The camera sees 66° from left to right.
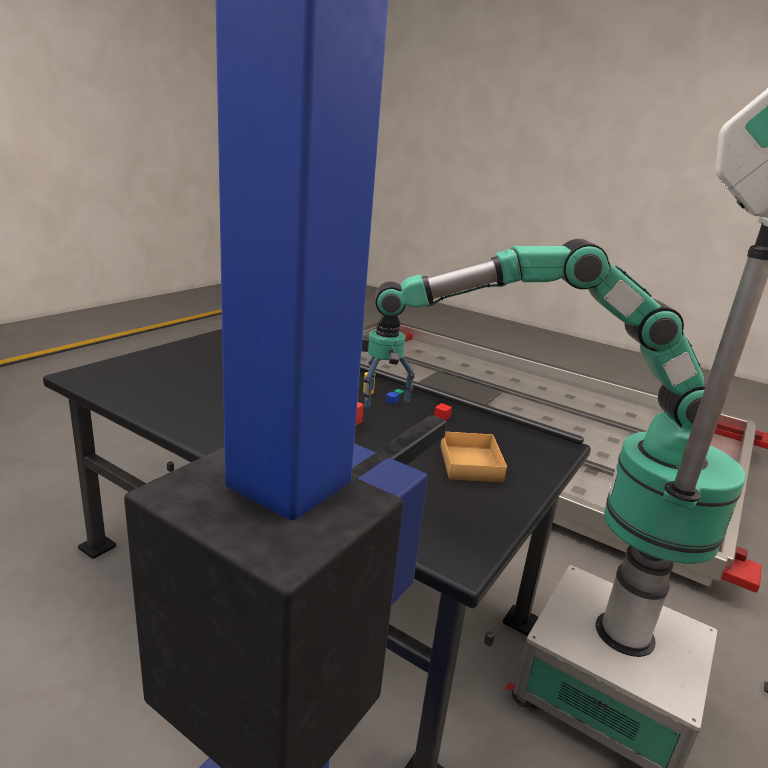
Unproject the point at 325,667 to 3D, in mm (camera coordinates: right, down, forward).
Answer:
(-87, 423, 874)

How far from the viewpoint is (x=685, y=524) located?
1657mm

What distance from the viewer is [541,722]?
2.048 m

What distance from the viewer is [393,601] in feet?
3.910

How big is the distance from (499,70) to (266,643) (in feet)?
21.590

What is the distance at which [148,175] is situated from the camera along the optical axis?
5.987 metres

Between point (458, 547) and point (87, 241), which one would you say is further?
point (87, 241)

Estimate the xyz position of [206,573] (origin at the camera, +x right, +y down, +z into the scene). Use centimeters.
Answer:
(-24.8, 26.5, 81.7)

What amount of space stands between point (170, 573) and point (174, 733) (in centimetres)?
137.5

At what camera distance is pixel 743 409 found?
16.099 ft

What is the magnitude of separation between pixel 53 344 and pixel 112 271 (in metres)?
1.350

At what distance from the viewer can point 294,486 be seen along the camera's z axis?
33.19 inches

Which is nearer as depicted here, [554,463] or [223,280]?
[223,280]

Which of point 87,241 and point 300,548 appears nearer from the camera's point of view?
point 300,548

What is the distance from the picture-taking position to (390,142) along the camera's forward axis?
276.93 inches

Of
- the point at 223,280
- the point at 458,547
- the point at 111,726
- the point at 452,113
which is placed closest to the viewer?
the point at 223,280

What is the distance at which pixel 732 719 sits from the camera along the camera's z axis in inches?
83.76

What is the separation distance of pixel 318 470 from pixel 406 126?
677.0 centimetres

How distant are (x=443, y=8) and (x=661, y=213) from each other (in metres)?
3.181

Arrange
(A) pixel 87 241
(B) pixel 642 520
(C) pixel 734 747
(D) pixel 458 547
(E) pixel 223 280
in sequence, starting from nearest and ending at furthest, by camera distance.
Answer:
(E) pixel 223 280, (D) pixel 458 547, (B) pixel 642 520, (C) pixel 734 747, (A) pixel 87 241

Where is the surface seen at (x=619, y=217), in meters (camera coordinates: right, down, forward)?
(2.358, -1.667, 5.862)

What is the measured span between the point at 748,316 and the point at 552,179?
522.6cm

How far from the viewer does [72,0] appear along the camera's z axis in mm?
4950
